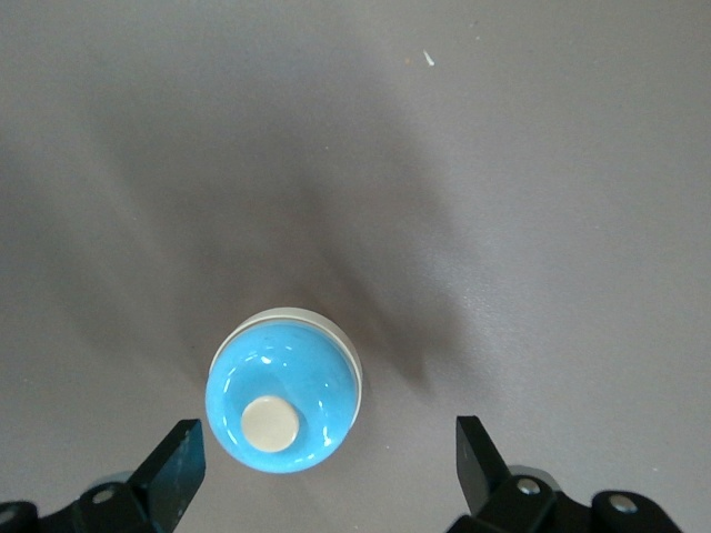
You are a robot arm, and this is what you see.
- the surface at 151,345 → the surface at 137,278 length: 3.0 cm
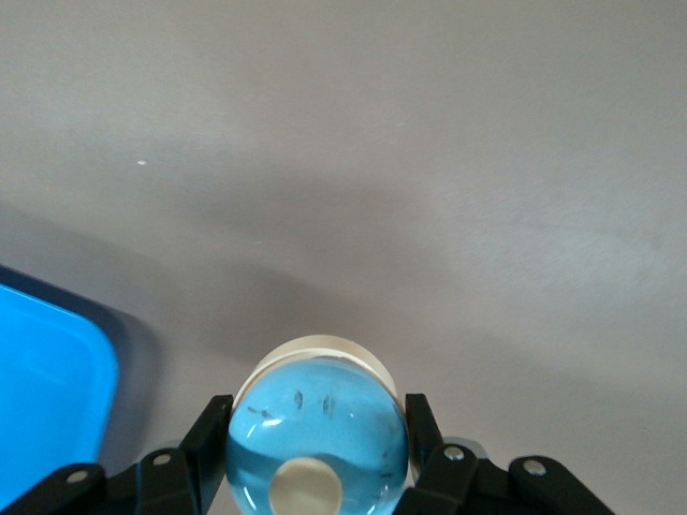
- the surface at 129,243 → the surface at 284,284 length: 11.4 cm
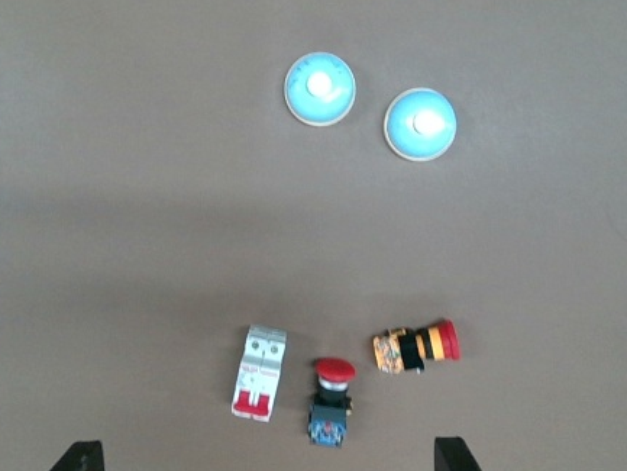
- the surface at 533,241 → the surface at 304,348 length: 24.0 cm
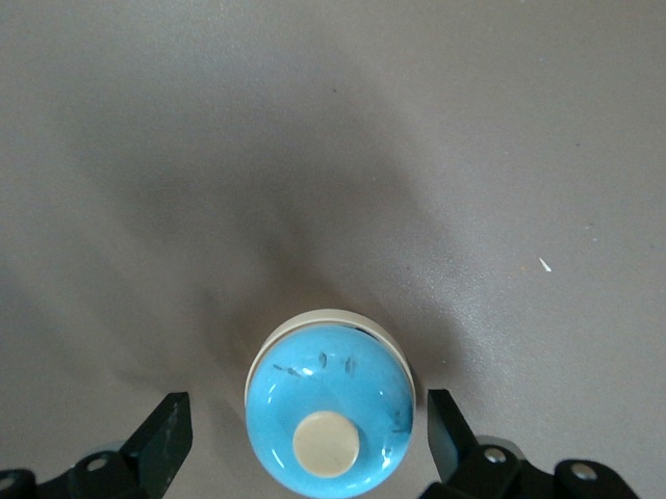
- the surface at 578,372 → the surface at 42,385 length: 21.5 cm
